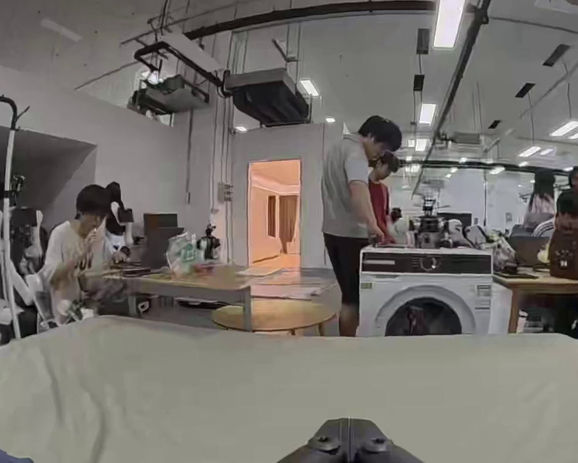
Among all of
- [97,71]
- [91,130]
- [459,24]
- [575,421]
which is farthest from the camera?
[97,71]

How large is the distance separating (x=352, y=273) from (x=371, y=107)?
22.976 ft

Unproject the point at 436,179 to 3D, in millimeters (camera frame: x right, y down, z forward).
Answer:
(3391, -1285, 7298)

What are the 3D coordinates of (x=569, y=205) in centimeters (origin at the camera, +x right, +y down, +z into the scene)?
(179.1, -23.6, 165.4)

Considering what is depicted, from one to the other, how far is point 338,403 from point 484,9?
4.412m

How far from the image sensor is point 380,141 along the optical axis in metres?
2.004

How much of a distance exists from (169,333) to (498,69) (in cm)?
870.3

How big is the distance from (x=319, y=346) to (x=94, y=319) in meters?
1.018

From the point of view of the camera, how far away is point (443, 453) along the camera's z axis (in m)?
0.408

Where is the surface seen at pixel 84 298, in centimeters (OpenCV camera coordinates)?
(-118.8, 33.7, 169.2)

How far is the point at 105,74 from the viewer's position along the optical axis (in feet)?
20.804

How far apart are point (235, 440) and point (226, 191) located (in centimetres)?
647.2

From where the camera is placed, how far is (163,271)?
1.506 metres

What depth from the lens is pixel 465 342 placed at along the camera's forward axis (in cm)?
94.6

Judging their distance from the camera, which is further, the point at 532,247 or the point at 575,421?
the point at 532,247

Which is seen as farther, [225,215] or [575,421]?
[225,215]

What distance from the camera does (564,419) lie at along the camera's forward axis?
0.412m

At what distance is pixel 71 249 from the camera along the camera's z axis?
1652 millimetres

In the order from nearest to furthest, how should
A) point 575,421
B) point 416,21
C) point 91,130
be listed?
point 575,421, point 91,130, point 416,21

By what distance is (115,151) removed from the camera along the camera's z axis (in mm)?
4992

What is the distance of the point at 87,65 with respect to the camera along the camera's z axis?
625.6 cm

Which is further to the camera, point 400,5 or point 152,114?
point 152,114

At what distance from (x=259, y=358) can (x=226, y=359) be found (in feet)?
0.308
